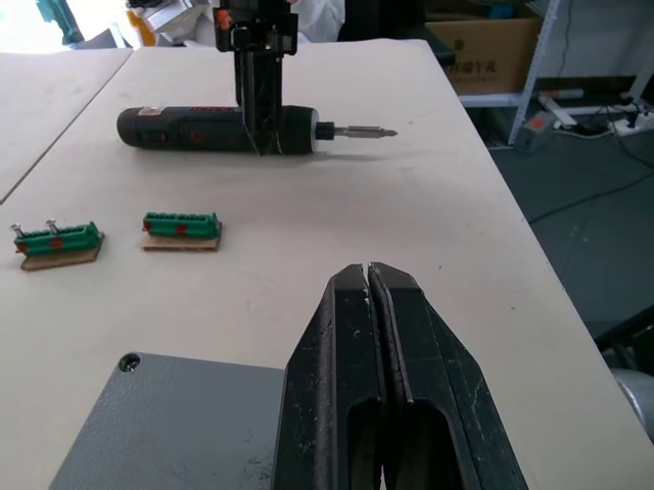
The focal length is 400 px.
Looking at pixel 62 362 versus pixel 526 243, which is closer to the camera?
pixel 62 362

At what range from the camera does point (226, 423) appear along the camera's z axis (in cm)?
13.0

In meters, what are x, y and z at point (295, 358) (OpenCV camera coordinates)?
(-0.005, 0.019, 0.067)

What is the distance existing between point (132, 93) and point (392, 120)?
0.289 meters

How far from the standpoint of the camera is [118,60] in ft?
1.695

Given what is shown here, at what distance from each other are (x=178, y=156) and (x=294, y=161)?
0.103 meters

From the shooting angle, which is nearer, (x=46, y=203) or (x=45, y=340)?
(x=45, y=340)

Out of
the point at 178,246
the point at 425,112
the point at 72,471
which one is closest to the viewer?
the point at 72,471

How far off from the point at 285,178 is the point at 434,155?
0.130 metres

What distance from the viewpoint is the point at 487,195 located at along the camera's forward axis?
306 millimetres

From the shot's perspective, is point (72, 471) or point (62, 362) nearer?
point (72, 471)

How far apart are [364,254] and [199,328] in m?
0.109

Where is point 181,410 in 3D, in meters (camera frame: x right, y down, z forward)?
(-0.048, 0.056, 0.133)

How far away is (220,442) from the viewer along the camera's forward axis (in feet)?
0.412

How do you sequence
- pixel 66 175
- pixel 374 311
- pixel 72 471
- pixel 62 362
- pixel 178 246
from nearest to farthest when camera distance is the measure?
1. pixel 374 311
2. pixel 72 471
3. pixel 62 362
4. pixel 178 246
5. pixel 66 175

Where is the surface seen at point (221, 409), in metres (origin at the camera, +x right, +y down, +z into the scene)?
(-0.035, 0.055, 0.133)

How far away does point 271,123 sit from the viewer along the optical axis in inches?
12.01

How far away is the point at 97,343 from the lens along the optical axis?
8.50 inches

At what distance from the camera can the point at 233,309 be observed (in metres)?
0.231

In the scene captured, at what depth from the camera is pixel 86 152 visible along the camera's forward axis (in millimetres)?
357

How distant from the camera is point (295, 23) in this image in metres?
0.278

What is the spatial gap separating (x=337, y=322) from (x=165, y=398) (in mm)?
97

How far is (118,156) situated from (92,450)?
0.948ft
